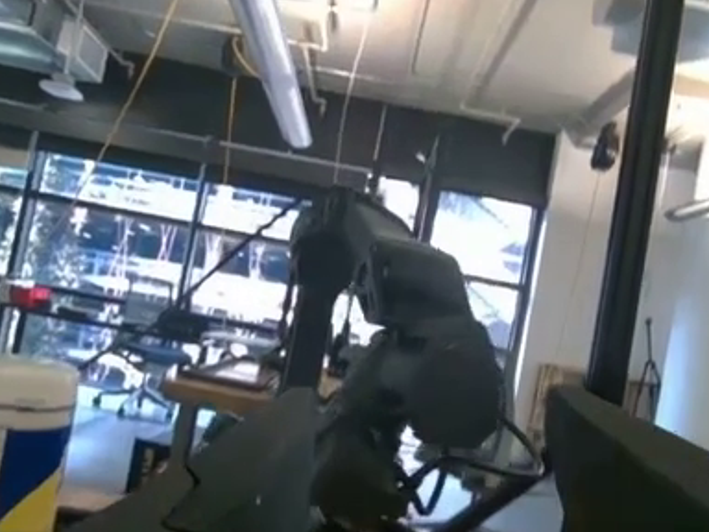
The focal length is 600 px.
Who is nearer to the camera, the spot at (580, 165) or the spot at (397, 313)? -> The spot at (397, 313) is closer to the camera.
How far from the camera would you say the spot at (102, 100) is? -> It's 15.7 feet away.
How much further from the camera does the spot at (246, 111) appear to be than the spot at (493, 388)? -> Around 14.5 feet deeper.
